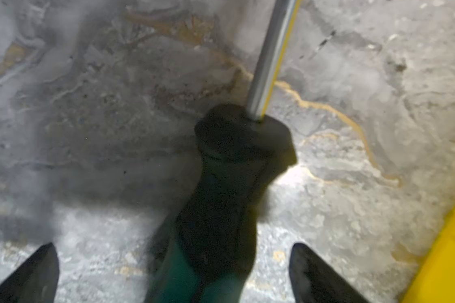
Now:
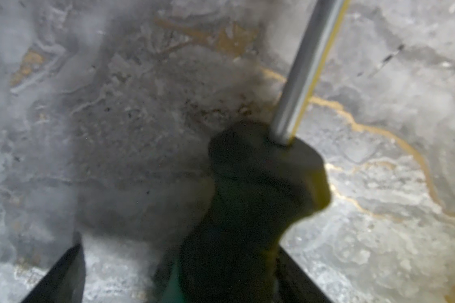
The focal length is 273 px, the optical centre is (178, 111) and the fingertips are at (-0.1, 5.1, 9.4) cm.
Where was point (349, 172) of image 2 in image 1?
[300, 143]
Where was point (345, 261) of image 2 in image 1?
[303, 225]
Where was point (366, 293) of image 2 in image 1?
[324, 254]
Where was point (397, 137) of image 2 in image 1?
[337, 111]
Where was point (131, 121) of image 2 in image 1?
[106, 106]
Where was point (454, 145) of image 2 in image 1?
[385, 116]
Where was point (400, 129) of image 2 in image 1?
[339, 103]
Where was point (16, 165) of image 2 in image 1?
[2, 152]
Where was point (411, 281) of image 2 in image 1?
[361, 240]
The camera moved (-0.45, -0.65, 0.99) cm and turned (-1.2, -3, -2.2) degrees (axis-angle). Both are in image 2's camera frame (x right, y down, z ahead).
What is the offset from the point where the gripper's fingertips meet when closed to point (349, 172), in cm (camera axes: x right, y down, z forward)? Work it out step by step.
Same point in image 1: (300, 143)
Lens distortion: small
Corrected for the turn = (300, 143) rotated by (1.2, 3, 2.2) degrees = (316, 143)
Shift in x = 316 - 349 = -33 px
Pixels from centre = 316 - 178 = 138 px
Depth = (focal length * move right - pixels from centre * move ahead) / shift = (273 * (-0.45) - 138 * 0.99) / (-33) = (-122.85 - 136.62) / (-33) = -259.47 / (-33) = 7.9 cm
Right of the camera ≈ 5.0 cm
Down from the camera ≈ 1.6 cm
From the fingertips = (right, down, depth) - fingertips = (5.0, 1.6, 7.9) - (-0.1, 5.1, 9.4) = (5.1, -3.5, -1.5) cm
Between the fingers? no
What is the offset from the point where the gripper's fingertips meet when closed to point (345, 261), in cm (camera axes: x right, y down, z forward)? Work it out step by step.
Same point in image 1: (303, 225)
Lens distortion: small
Corrected for the turn = (303, 225) rotated by (1.2, 3, 2.2) degrees = (315, 226)
Shift in y = 226 - 261 = -35 px
Pixels from centre = 226 - 111 = 115 px
Depth = (focal length * move down - pixels from centre * move ahead) / shift = (273 * (-0.65) - 115 * 0.99) / (-35) = (-177.45 - 113.85) / (-35) = -291.3 / (-35) = 8.3 cm
Right of the camera ≈ 5.1 cm
Down from the camera ≈ 4.3 cm
From the fingertips = (right, down, depth) - fingertips = (5.1, 4.3, 8.3) - (-0.1, 5.1, 9.4) = (5.2, -0.8, -1.1) cm
Between the fingers? no
